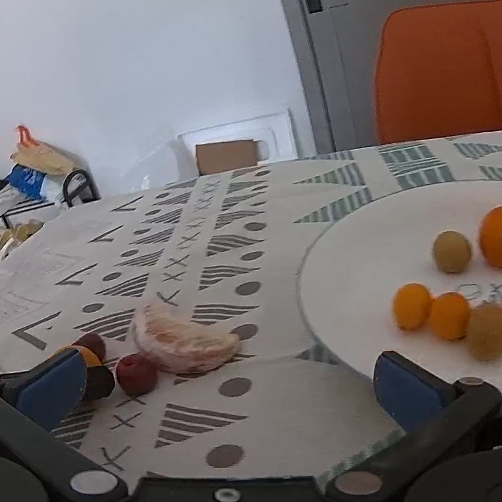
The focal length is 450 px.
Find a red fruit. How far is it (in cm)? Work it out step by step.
Position in the image: (136, 371)
Opposite edges: (117, 378), (158, 370)
Apparent span = √((158 - 117)² + (378 - 370)²) = 42 px
Physical span ≈ 2.5 cm
Distance = focal length · physical span / apparent span = 450 · 2.5 / 42 = 26.8 cm
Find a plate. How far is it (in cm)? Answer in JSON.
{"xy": [351, 275], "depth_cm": 26.4}
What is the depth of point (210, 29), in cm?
158.3
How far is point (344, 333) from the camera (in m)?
0.217
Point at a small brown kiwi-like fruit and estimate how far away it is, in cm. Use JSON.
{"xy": [492, 325], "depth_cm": 18.7}
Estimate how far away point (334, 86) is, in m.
1.595
